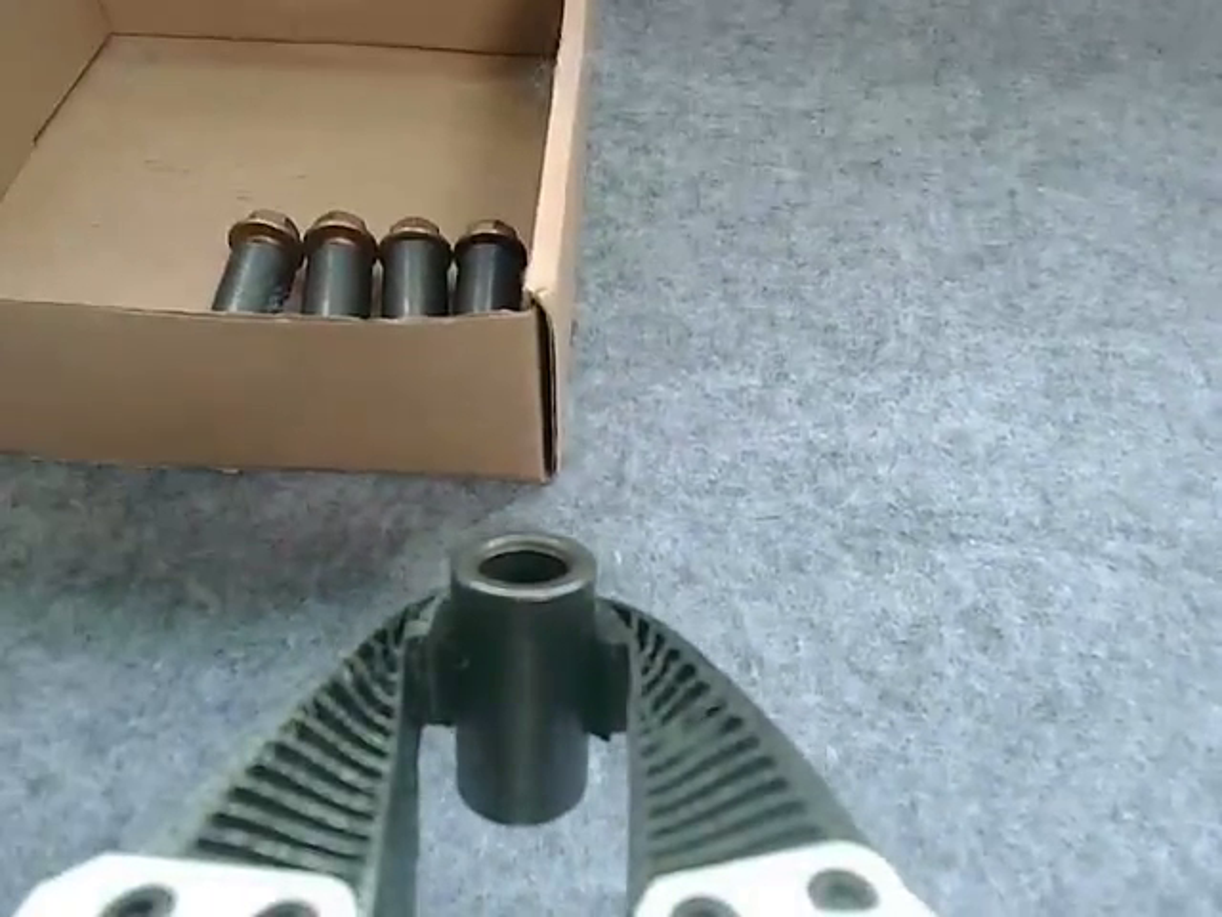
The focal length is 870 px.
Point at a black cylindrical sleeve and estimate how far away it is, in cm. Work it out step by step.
Position in the image: (518, 698)
Opposite edges: (521, 535), (521, 822)
Apparent size = 822 - 535 = 287 px
Physical size ≈ 3.8 cm
Distance = focal length × physical size / apparent size = 870 × 3.8 / 287 = 11.5 cm
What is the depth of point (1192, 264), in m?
0.26
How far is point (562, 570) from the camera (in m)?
0.12
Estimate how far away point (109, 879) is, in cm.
7.1
